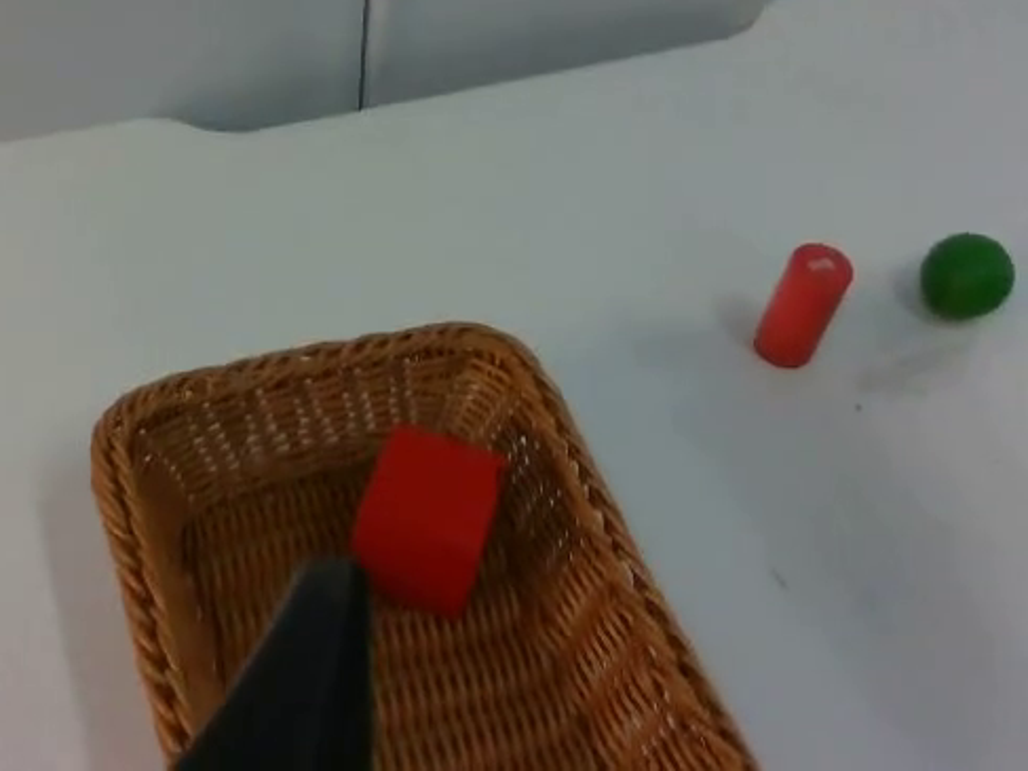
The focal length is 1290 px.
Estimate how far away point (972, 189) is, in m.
0.740
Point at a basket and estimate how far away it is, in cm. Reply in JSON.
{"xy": [321, 360], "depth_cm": 53.4}
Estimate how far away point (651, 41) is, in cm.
84.8
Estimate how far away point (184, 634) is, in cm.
47.2
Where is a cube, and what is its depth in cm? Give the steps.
Position in the image: (429, 514)
Edges: (398, 603), (451, 436)
Apparent size = sqrt((451 - 398)**2 + (603 - 436)**2) = 175 px
True size ~ 6.9 cm
Distance from the camera = focal length * true size / apparent size = 1290 * 6.9 / 175 = 50.9 cm
